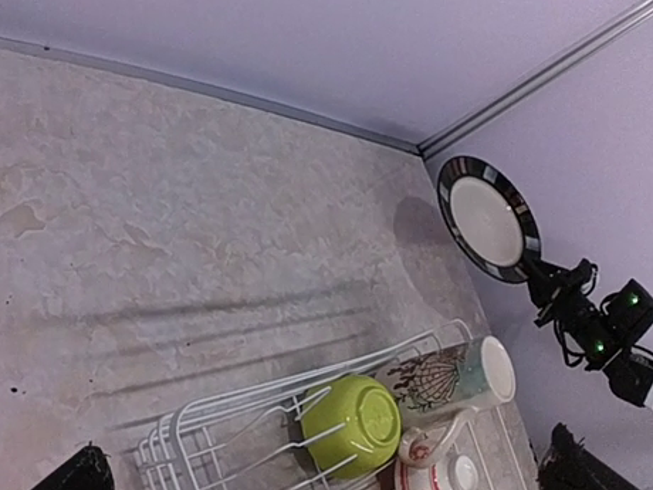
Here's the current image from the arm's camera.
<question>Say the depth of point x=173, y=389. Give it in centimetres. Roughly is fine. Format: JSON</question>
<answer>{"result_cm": 41}</answer>
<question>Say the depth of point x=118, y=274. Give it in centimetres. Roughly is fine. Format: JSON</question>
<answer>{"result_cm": 42}</answer>
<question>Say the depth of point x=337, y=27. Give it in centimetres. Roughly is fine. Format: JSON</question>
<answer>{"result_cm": 62}</answer>
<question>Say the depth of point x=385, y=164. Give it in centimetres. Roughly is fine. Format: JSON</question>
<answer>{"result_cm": 87}</answer>
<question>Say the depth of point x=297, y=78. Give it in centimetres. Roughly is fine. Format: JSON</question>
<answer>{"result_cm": 71}</answer>
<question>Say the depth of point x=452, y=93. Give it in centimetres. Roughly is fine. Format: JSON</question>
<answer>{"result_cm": 89}</answer>
